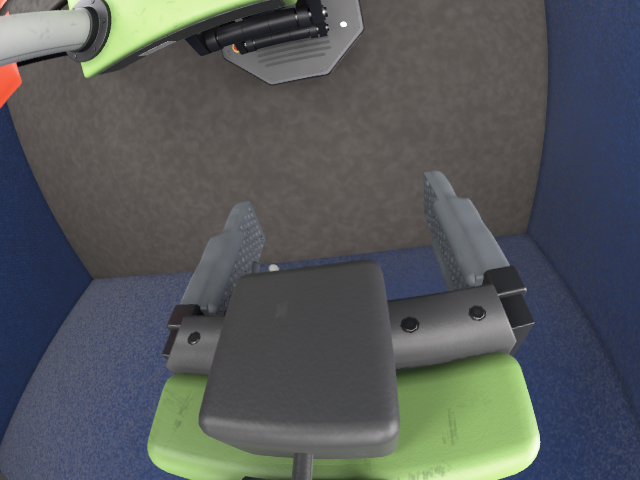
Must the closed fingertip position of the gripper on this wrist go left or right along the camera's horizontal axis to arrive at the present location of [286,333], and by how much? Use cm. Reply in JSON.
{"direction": "left", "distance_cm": 1.6}

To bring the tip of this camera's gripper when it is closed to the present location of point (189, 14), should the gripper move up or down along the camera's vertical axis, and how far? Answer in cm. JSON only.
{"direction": "up", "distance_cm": 21.7}

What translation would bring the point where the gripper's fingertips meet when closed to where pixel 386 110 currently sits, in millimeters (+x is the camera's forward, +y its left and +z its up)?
(1036, -293, 573)

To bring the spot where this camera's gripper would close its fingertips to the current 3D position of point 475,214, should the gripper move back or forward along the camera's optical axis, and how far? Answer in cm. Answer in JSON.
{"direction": "back", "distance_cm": 5.2}

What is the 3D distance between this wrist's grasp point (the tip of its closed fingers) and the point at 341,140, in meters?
1.225

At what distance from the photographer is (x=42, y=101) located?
1.072m

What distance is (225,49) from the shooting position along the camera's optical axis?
84.6 centimetres

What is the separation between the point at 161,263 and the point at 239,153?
3.443ft

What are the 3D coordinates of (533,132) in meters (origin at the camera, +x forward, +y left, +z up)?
(1.162, -1.145, 0.576)

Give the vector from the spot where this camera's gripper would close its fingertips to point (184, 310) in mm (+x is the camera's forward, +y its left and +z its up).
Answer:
(-59, 61, -45)

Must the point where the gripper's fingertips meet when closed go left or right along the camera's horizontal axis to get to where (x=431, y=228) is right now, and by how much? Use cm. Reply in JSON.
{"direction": "right", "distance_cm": 4.7}

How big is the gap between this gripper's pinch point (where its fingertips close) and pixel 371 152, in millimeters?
1253

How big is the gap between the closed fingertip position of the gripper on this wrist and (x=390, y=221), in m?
1.441

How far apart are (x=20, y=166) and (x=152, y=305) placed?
1556 millimetres

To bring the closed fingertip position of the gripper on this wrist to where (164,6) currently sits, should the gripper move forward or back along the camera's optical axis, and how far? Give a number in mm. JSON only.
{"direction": "forward", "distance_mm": 46}

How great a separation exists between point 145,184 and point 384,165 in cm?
135.0

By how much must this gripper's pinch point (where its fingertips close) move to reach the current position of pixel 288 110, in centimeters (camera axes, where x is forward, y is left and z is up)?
(105.8, 15.4, 57.4)

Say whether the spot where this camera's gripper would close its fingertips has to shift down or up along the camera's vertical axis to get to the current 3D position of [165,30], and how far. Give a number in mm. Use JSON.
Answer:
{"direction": "up", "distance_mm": 210}

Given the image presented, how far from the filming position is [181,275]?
182.0cm

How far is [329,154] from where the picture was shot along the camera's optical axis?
4.385 ft
